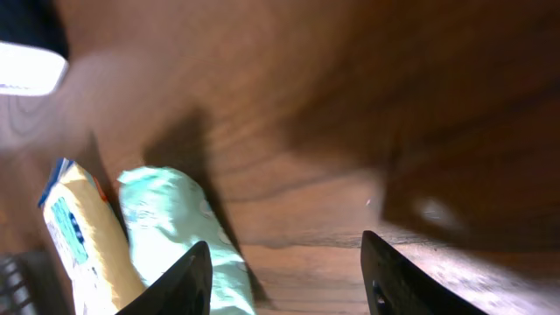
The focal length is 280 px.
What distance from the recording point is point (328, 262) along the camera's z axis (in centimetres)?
12.4

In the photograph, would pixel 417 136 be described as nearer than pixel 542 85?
No

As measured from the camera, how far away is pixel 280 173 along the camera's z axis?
129mm

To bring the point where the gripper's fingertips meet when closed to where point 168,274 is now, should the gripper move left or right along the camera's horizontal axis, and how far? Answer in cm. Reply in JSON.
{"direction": "left", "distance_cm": 2.6}

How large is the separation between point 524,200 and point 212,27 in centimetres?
13.5

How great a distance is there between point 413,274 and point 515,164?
0.044m

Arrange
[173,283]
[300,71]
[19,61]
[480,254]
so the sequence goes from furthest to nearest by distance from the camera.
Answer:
[19,61] → [300,71] → [480,254] → [173,283]

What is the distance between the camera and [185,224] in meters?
0.146

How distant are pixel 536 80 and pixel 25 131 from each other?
1.759ft

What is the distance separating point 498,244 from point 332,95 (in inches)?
2.76

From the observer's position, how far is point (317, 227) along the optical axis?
124 mm

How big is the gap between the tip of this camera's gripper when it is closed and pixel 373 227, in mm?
39

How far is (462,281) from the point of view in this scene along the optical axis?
92 mm

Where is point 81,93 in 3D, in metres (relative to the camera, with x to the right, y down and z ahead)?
(-0.171, -0.055, 0.245)

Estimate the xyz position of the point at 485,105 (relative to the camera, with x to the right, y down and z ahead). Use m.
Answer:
(0.058, -0.014, 0.078)

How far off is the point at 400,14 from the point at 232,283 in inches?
5.53

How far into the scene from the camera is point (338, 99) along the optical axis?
0.104 meters

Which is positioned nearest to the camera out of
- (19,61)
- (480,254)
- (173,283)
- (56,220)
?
(173,283)

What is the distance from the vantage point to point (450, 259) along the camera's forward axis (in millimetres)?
93

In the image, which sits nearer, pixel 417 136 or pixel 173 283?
pixel 173 283

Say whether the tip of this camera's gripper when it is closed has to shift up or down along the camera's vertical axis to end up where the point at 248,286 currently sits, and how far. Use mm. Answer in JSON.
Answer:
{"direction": "down", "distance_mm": 37}

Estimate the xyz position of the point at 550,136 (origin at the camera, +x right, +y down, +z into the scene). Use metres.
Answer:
(0.069, -0.005, 0.071)

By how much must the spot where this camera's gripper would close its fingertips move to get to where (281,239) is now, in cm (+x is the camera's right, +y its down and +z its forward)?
(0.2, 0.6, 4.4)

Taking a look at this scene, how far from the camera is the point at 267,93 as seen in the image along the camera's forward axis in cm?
12.2

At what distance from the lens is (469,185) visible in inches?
3.34

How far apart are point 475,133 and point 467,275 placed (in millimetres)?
47

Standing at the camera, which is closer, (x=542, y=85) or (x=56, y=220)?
(x=542, y=85)
